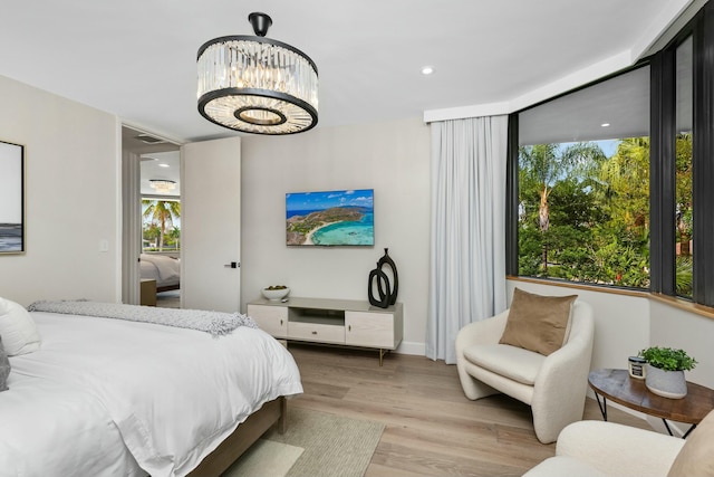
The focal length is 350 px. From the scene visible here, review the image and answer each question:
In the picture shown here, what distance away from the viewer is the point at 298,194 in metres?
3.88

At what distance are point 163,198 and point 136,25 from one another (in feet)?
25.6

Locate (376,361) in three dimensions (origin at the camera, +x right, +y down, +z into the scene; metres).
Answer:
(0.19, 1.18, 3.39)

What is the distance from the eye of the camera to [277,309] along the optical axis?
3.60 meters

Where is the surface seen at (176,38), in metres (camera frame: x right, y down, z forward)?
(-1.11, -1.23, 2.17)

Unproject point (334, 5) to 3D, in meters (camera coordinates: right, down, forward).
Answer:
(-0.12, -1.23, 1.86)

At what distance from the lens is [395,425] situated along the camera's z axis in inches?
87.7

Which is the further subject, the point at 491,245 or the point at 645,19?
the point at 491,245

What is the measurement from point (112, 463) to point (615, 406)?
9.66 feet

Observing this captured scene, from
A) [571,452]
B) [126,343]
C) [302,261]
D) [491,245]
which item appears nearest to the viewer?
[571,452]

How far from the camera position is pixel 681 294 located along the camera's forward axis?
2.13m

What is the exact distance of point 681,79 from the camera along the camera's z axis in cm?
214

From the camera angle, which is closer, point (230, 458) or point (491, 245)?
point (230, 458)

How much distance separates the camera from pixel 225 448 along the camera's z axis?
163cm

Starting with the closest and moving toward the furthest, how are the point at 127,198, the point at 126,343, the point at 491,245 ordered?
1. the point at 126,343
2. the point at 491,245
3. the point at 127,198

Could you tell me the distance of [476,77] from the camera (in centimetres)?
272

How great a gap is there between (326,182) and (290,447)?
261 centimetres

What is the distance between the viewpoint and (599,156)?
2.72 meters

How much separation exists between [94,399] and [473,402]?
2281 mm

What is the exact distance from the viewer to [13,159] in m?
2.62

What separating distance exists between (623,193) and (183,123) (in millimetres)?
4022

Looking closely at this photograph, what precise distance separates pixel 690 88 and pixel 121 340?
131 inches

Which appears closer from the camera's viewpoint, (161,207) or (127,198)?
(127,198)
